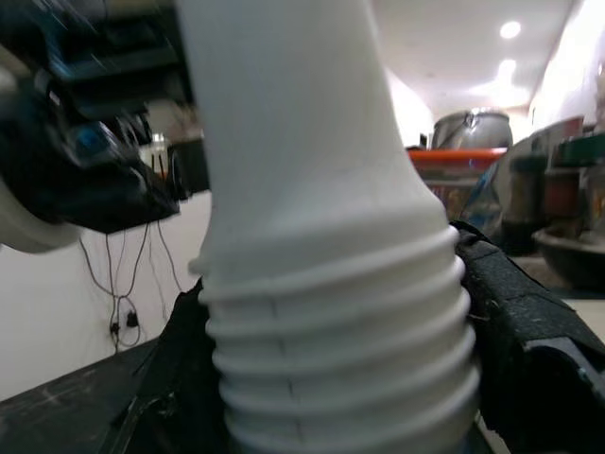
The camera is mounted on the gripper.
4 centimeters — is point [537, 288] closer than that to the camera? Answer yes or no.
no
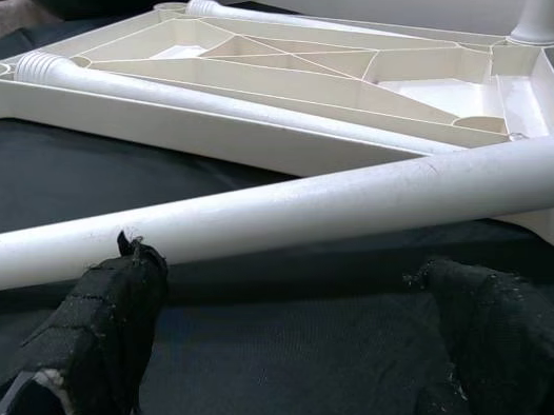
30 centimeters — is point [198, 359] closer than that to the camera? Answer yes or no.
yes
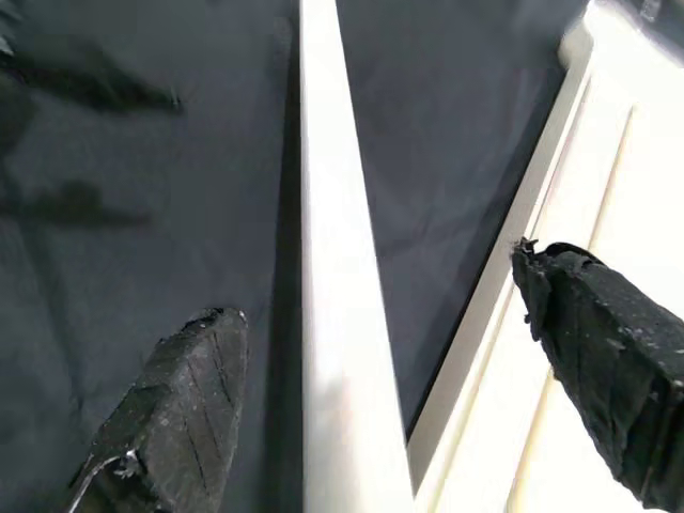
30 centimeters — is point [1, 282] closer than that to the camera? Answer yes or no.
yes
